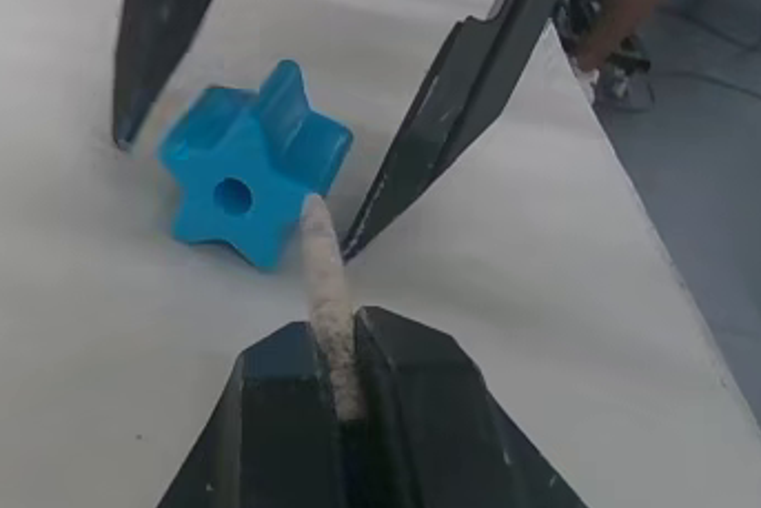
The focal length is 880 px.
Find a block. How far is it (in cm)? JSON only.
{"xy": [247, 160], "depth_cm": 15.4}
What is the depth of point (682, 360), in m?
0.170
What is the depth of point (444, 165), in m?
0.166
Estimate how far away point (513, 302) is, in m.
0.175
